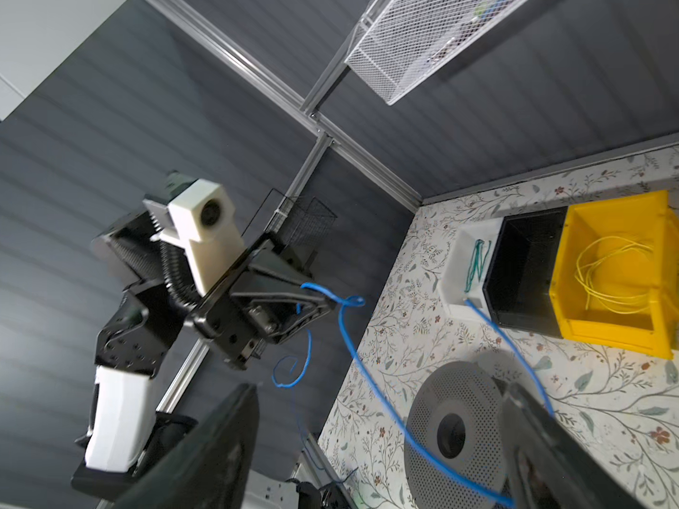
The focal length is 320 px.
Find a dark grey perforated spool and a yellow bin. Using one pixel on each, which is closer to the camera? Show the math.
Dark grey perforated spool: at (460, 392), depth: about 49.3 cm
Yellow bin: at (637, 218), depth: about 43.6 cm
Compare the depths: 43.6 < 49.3
Answer: yellow bin
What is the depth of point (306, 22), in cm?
68.3
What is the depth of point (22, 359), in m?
0.640
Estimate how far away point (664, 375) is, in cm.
36.5
